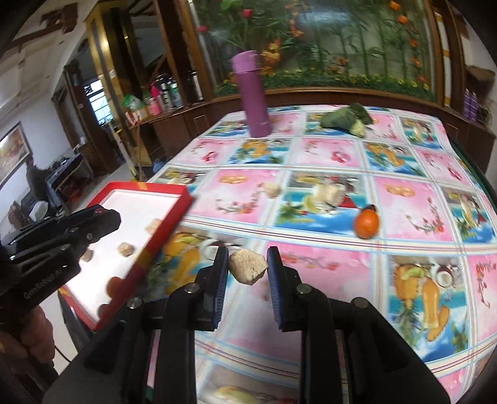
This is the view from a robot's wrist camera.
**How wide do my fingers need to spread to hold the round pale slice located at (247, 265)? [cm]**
2.1 centimeters

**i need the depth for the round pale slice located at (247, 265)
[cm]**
11.2 centimeters

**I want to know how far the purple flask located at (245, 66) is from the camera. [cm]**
34.2 centimeters

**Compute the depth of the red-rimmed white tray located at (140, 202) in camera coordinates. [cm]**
33.1 centimeters

